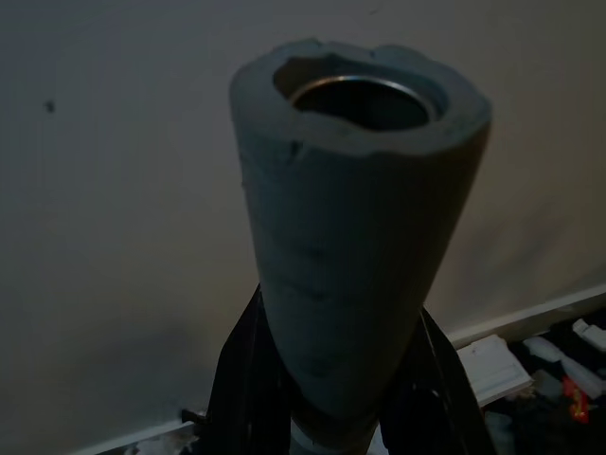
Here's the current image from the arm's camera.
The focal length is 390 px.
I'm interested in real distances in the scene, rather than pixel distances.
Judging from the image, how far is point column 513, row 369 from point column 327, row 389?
69.6 centimeters
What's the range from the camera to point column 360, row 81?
6.5 centimeters
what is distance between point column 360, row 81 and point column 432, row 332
4.7 centimeters
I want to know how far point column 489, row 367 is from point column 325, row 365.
69.2 centimeters
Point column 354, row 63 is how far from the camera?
6.4 centimeters
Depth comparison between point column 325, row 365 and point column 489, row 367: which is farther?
Point column 489, row 367
